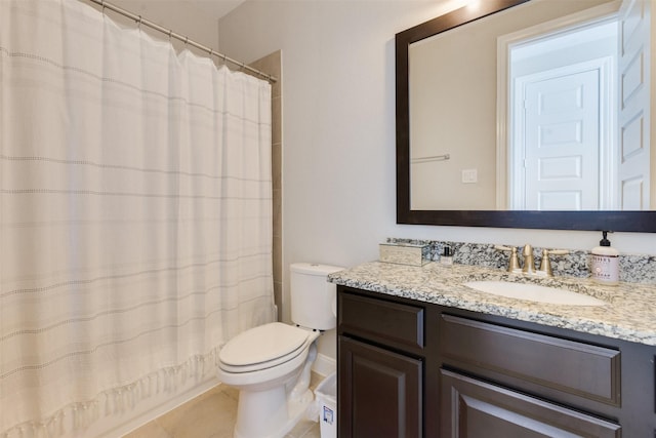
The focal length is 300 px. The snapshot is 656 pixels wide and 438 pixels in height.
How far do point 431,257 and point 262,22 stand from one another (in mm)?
1968

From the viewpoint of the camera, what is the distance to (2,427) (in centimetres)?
109

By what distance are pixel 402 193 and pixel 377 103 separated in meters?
0.51

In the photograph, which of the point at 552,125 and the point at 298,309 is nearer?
the point at 552,125

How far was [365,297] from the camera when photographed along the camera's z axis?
1082 millimetres

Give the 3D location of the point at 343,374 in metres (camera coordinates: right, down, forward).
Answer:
(0.06, 0.60, 1.15)

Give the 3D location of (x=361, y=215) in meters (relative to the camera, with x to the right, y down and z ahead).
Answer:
(0.19, -0.02, 1.67)

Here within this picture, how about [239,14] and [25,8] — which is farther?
[239,14]

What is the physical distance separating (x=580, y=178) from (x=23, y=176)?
6.79ft

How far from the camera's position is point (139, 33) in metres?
1.41

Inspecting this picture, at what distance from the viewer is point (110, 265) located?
1.34 m

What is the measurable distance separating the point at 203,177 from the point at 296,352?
1.05 metres

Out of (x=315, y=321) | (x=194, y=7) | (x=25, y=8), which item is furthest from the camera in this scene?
(x=194, y=7)

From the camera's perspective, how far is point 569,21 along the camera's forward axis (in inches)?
43.1

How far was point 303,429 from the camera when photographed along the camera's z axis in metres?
1.50

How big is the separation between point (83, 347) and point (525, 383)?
165 cm

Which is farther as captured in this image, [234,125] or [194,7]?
[194,7]

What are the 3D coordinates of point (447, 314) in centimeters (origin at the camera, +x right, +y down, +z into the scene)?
(37, 29, 91)

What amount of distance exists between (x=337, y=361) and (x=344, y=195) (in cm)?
90

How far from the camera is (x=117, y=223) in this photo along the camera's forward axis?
1.36 m

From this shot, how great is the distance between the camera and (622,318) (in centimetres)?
71

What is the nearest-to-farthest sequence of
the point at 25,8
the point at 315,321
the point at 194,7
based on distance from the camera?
the point at 25,8 < the point at 315,321 < the point at 194,7

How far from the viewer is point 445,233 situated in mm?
1401
